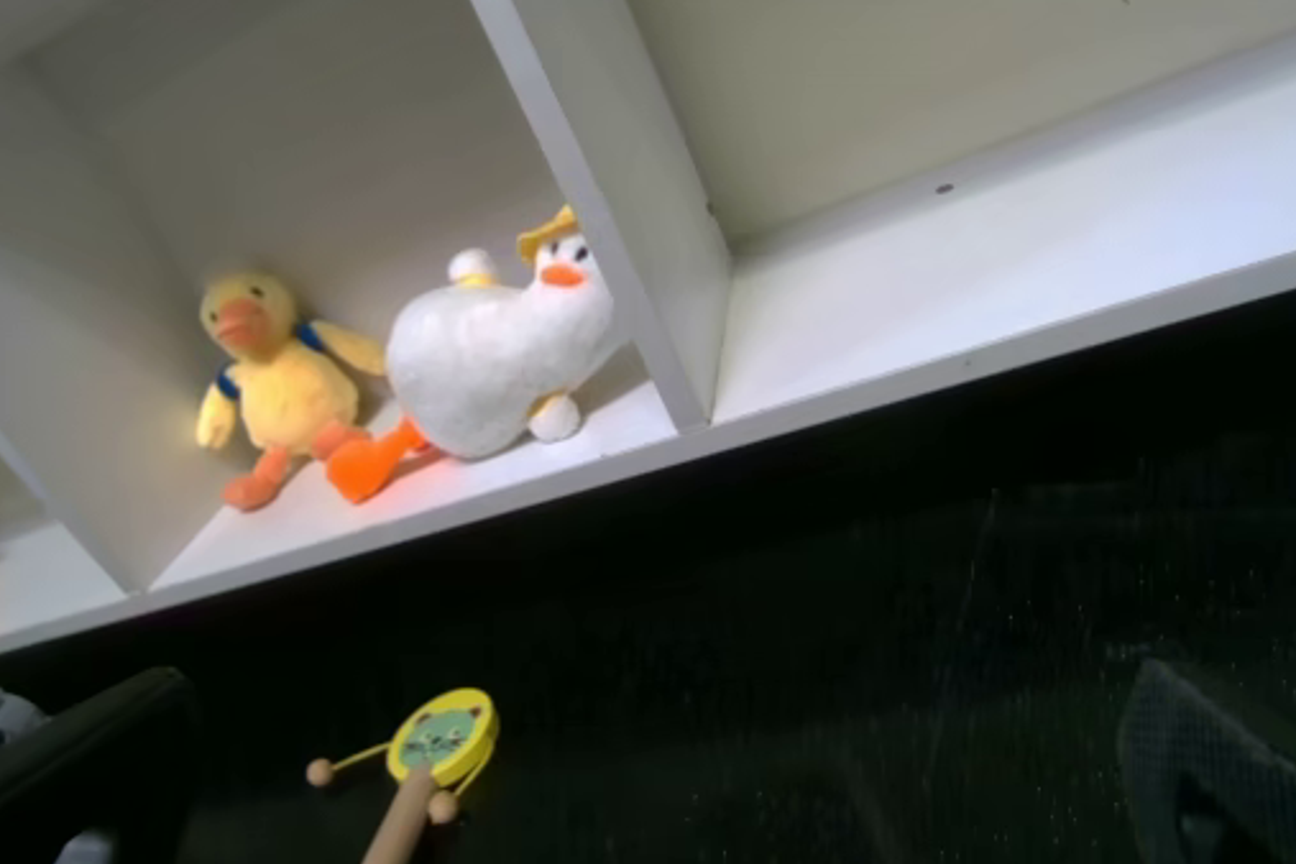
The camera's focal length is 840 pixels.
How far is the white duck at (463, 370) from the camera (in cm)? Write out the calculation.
Actual span ≈ 7.6 cm
Edges: (428, 291), (497, 447)
Apparent span = √((497 − 428)² + (447 − 291)²) = 171 px
Distance from the camera = focal length × actual span / apparent span = 840 × 7.6 / 171 = 37.3 cm
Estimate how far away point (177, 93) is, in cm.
45.5
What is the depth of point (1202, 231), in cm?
27.8
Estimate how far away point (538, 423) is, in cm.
36.1
